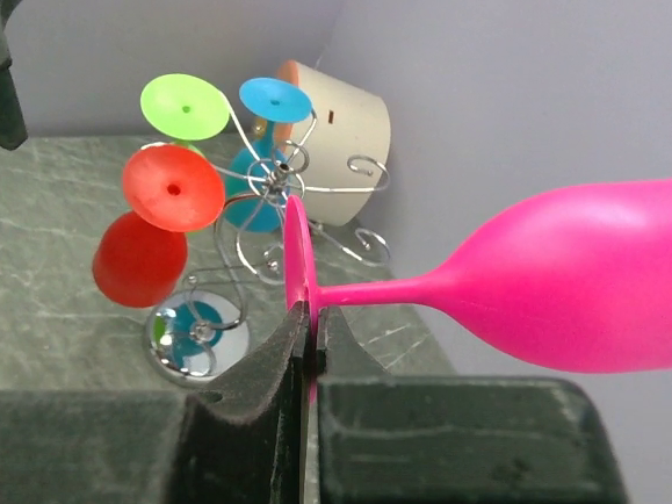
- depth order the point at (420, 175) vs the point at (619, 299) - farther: the point at (420, 175)
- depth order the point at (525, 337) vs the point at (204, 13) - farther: the point at (204, 13)
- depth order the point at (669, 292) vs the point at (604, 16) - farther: the point at (604, 16)
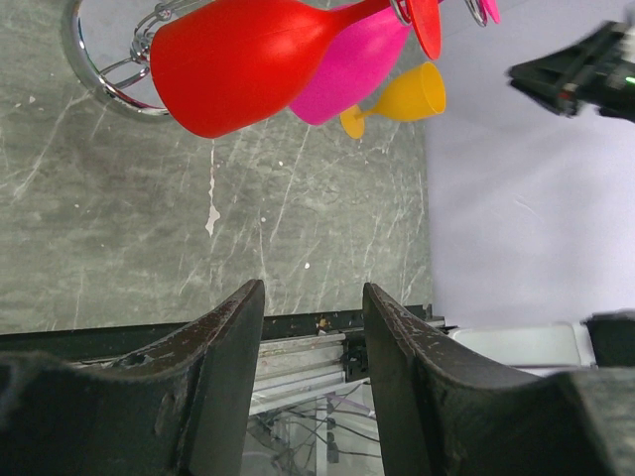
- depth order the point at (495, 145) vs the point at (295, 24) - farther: the point at (495, 145)
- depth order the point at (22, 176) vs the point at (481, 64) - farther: the point at (481, 64)
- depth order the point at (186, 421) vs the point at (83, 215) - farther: the point at (83, 215)
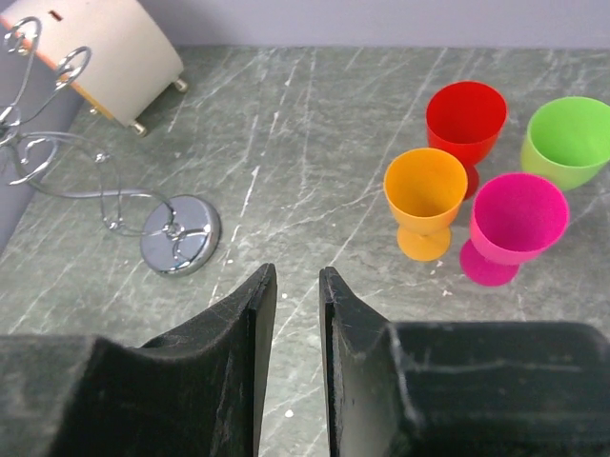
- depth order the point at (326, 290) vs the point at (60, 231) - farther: the point at (60, 231)
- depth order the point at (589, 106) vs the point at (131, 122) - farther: the point at (131, 122)
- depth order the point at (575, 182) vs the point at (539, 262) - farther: the point at (539, 262)
